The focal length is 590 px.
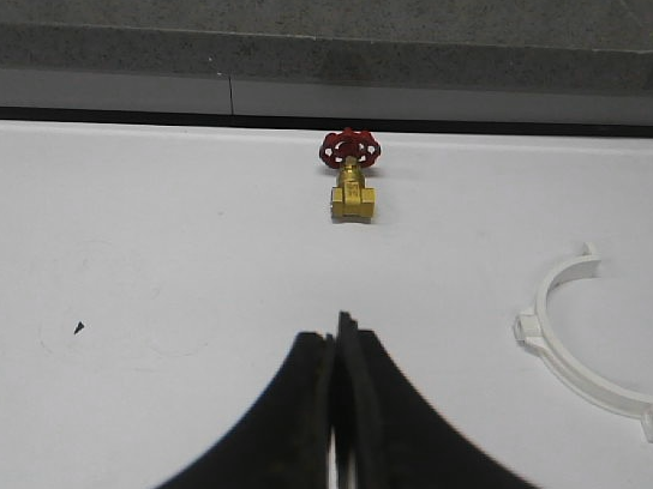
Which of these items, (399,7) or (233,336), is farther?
(399,7)

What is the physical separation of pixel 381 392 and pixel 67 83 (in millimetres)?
519

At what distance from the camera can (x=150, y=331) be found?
1.310 ft

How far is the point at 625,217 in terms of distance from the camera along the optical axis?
1.626 feet

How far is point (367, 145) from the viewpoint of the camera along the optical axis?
496 mm

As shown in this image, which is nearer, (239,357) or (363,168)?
(239,357)

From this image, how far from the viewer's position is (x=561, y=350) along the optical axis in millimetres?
383

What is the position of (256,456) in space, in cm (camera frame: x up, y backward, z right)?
(-2.6, -7.4, -0.9)

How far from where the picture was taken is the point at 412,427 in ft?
0.270

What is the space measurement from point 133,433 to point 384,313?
18.0 centimetres

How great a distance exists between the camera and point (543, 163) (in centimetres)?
54.0

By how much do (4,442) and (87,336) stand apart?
3.06 inches

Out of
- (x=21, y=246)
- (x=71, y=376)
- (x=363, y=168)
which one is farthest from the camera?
(x=363, y=168)

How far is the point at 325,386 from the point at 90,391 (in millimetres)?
312

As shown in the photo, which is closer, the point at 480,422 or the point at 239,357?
the point at 480,422

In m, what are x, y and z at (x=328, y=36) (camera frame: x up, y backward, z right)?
(0.173, -0.489, 0.002)

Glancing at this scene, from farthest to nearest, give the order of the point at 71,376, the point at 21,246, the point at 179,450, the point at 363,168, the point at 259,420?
the point at 363,168 > the point at 21,246 > the point at 71,376 > the point at 179,450 > the point at 259,420

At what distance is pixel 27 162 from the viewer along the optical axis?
1.668ft

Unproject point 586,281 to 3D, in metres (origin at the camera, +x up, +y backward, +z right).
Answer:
(-0.028, -0.448, 0.197)

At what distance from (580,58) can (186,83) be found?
1.123ft

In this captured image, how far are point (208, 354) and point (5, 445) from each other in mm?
123

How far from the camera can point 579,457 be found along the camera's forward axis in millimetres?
353

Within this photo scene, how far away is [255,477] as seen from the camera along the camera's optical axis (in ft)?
0.226
